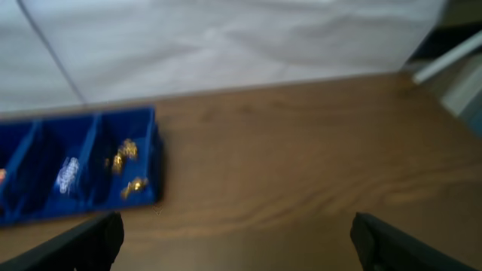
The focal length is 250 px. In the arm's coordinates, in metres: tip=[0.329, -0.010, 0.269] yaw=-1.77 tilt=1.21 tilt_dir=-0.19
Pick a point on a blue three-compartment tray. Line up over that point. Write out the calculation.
Blue three-compartment tray: pixel (41, 142)
Going straight down, the gripper lands: below the picture
Gap right in the picture ≈ -0.336 m
Gap up in the picture ≈ 0.208 m
Picture right, in the arm's axes = (cos(yaw), sin(yaw)) = (cos(-1.77), sin(-1.77)) = (-0.198, -0.980)
Picture up, in the arm's axes = (-sin(yaw), cos(yaw)) = (0.980, -0.198)
Move = gap right × picture right + gap up × picture up = -0.336 × (-0.198, -0.980) + 0.208 × (0.980, -0.198) = (0.270, 0.288) m
New position = tip + move = (0.329, -0.010) + (0.270, 0.288) = (0.599, 0.278) m
Distance to move = √(0.270² + 0.288²) = 0.395 m
Lined up already (within 0.02 m)? 0.395 ≥ 0.02, so no
